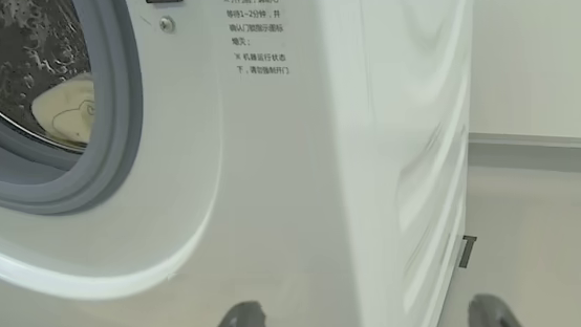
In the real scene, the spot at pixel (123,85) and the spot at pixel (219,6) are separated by 107 mm, point to point.
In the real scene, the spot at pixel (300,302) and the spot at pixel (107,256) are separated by 186 mm, point to point.
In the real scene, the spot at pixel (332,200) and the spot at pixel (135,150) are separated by 151 mm, point to point.
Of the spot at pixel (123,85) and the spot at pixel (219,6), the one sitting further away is the spot at pixel (123,85).
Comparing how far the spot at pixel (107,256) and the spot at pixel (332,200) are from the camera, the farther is the spot at pixel (107,256).
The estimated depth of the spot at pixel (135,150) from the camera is 371 mm.
